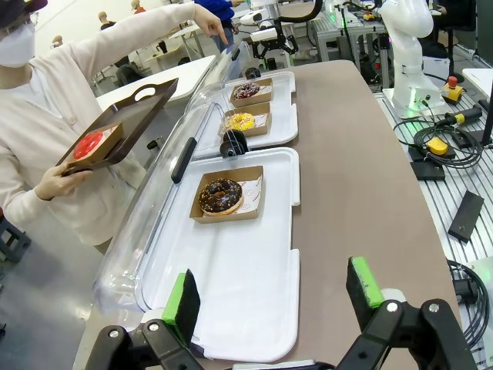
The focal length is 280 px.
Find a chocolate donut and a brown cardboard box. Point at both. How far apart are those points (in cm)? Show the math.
Chocolate donut: at (221, 196), depth ≈ 56.3 cm
Brown cardboard box: at (247, 173), depth ≈ 60.6 cm
Difference across the image ≈ 7.1 cm
Depth difference = 60.6 − 56.3 = 4.3 cm
Straight-line distance = √(difference across the image² + depth difference²) = √(7.1² + 4.3²) = 8.3 cm
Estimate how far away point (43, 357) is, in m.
1.281
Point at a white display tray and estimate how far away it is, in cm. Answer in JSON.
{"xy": [243, 264], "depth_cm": 46.4}
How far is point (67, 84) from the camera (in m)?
0.600
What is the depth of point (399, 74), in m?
0.825
